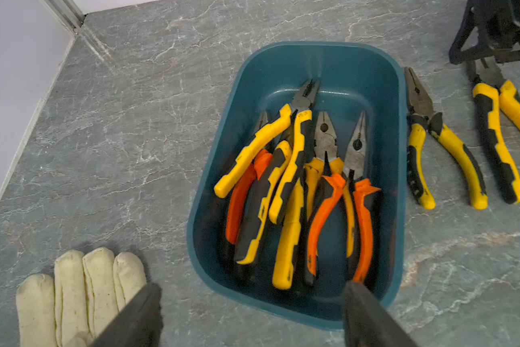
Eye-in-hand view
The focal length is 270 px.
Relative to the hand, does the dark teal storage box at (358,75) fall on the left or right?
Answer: Right
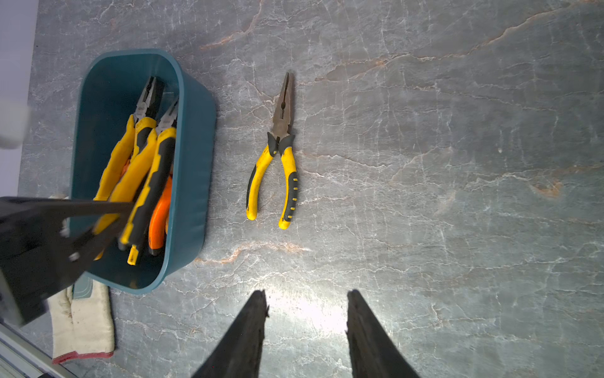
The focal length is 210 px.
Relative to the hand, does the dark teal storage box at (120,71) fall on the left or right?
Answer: Left
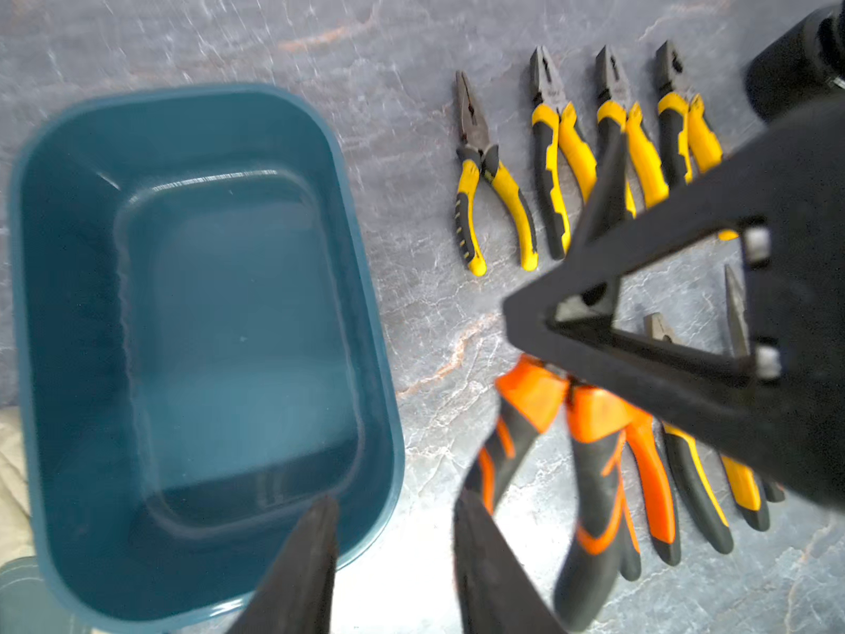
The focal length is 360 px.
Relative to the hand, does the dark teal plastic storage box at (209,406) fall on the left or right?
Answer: Left
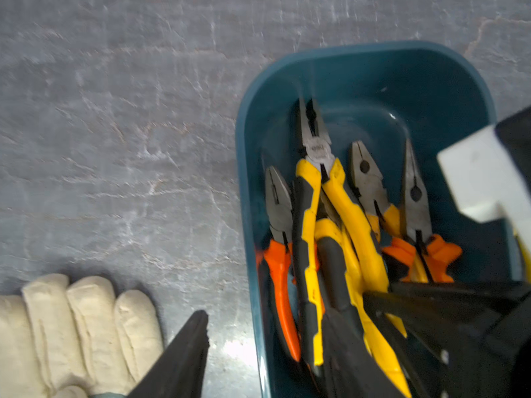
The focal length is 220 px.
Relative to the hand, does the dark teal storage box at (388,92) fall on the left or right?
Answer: Right
